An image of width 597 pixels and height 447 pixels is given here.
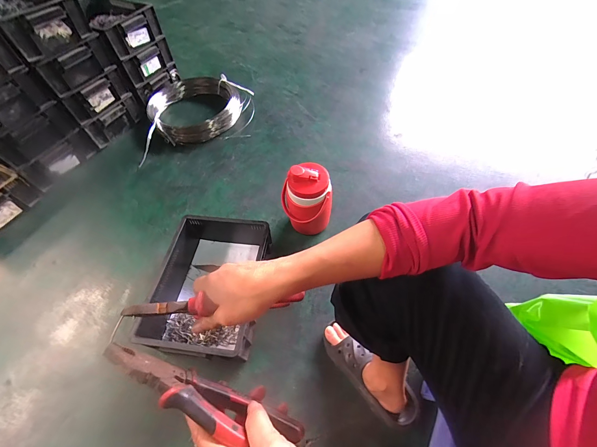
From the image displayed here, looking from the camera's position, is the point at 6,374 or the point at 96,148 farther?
the point at 96,148

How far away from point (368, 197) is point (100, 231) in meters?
0.892

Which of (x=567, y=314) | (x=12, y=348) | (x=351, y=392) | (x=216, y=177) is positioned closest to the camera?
(x=567, y=314)

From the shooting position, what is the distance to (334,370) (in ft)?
2.084

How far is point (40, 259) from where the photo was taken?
0.827 m

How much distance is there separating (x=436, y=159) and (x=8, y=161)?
1.428m

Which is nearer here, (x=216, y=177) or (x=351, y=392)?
(x=351, y=392)

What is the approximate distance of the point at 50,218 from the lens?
3.048 ft

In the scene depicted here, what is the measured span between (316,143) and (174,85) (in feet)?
2.122

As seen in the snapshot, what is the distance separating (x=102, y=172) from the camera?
1.038m

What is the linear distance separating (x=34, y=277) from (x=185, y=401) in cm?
86.6

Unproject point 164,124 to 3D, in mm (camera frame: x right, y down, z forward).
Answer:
(-530, -389, 1081)

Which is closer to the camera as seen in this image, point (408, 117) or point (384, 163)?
point (384, 163)

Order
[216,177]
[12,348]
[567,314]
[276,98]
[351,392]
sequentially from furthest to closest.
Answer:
[276,98]
[216,177]
[12,348]
[351,392]
[567,314]

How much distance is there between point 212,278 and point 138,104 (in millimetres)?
1162

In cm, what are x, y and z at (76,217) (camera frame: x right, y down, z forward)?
(-75.8, -2.2, 93.6)

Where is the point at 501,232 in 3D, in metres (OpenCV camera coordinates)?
(0.182, 0.008, 0.245)

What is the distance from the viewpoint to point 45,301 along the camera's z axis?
2.448 feet

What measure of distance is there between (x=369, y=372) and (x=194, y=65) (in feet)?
5.173

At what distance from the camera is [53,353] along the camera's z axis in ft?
2.215

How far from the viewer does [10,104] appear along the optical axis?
795 mm

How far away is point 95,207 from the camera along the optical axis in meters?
0.954

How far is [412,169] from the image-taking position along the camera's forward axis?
39.78 inches
